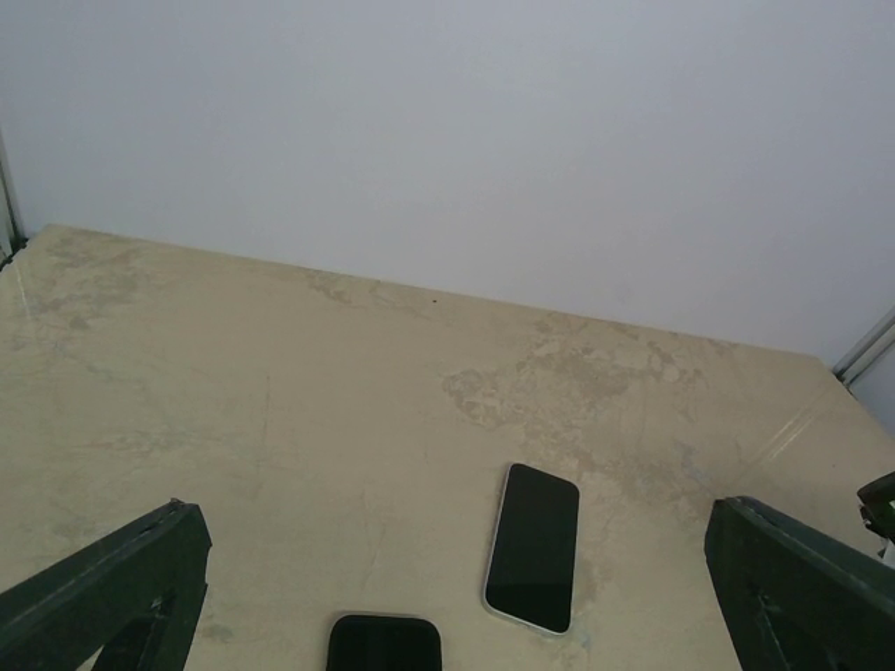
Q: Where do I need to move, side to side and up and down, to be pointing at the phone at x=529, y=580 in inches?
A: The move is 2.4 inches right and 11.4 inches down.
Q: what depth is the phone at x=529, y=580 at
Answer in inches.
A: About 17.0 inches.
